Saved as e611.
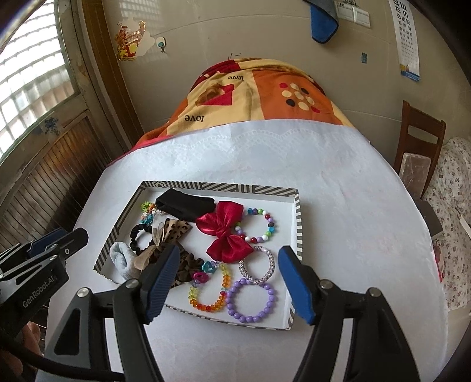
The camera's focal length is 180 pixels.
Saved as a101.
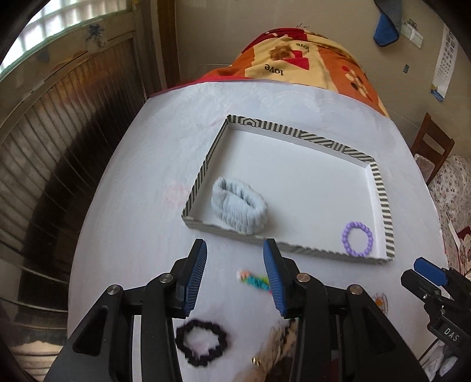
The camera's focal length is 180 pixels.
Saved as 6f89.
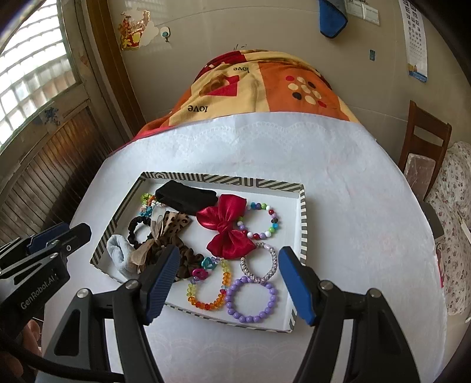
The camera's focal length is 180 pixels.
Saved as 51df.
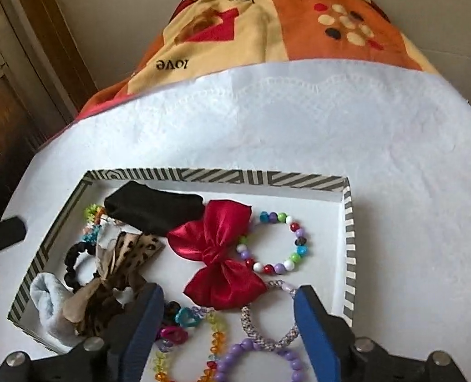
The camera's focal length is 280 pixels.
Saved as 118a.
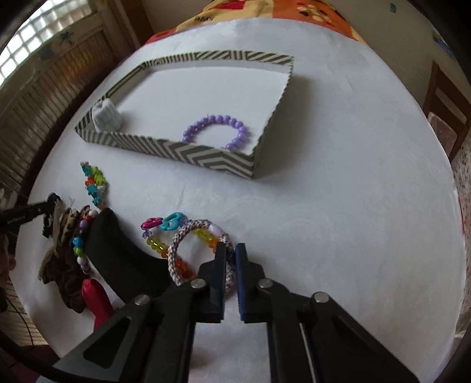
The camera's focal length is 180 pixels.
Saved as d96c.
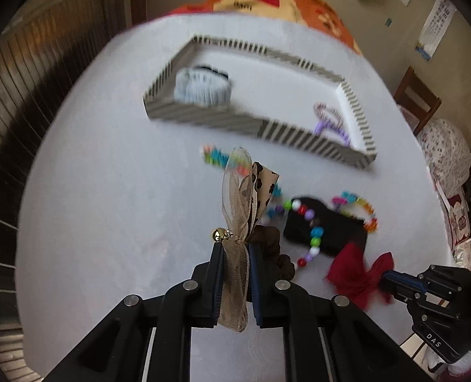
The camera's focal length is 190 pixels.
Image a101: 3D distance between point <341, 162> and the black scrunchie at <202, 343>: 40.2 centimetres
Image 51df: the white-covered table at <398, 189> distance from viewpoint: 27.9 centimetres
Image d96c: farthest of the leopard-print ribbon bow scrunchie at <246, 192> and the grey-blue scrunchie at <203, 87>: the grey-blue scrunchie
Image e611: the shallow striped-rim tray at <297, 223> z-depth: 26.8 centimetres
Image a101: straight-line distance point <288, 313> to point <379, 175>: 35.9 centimetres
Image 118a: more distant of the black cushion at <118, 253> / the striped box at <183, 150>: the striped box
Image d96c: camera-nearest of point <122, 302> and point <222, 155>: point <122, 302>
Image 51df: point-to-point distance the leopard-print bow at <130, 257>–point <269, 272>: 13.9 centimetres
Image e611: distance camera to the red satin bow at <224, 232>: 28.0 centimetres
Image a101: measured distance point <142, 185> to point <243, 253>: 19.6 centimetres
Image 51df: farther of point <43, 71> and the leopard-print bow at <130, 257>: point <43, 71>
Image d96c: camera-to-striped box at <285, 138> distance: 23.4 centimetres
